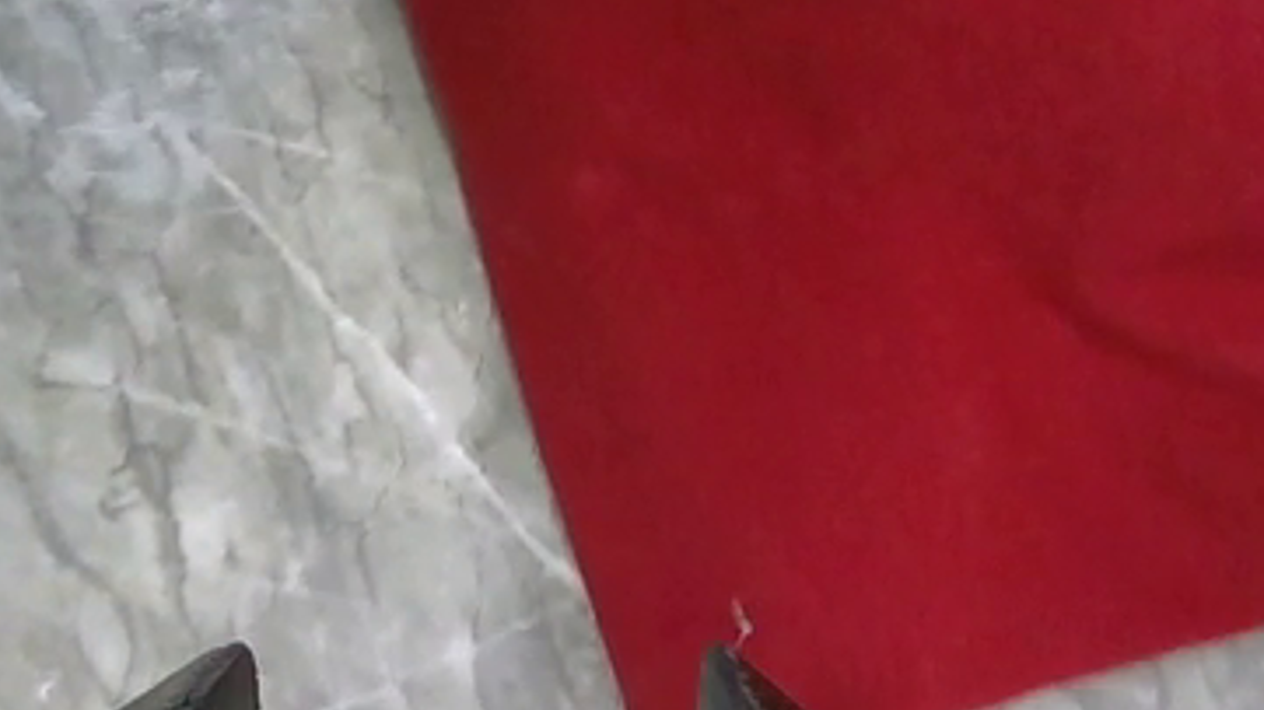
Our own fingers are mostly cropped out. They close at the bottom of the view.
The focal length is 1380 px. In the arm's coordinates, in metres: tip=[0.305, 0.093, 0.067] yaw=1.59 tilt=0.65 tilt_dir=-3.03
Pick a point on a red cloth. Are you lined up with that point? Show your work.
Red cloth: pixel (1031, 117)
Spot straight below the gripper: (514, 550)
Gap right in the picture ≈ 0.069 m
Gap up in the picture ≈ 0.062 m
Picture right, in the arm's axes = (cos(yaw), sin(yaw)) = (cos(1.59), sin(1.59)) = (-0.019, 1.000)
Picture up, in the arm's axes = (-sin(yaw), cos(yaw)) = (-1.000, -0.019)
Move = gap right × picture right + gap up × picture up = 0.069 × (-0.019, 1.000) + 0.062 × (-1.000, -0.019) = (-0.063, 0.068) m
Goal = tip + move = (0.305, 0.093) + (-0.063, 0.068) = (0.242, 0.161) m
Length of the move = √((-0.063)² + 0.068²) = 0.093 m
Lined up (within 0.02 m)? 0.093 ≥ 0.02, so no
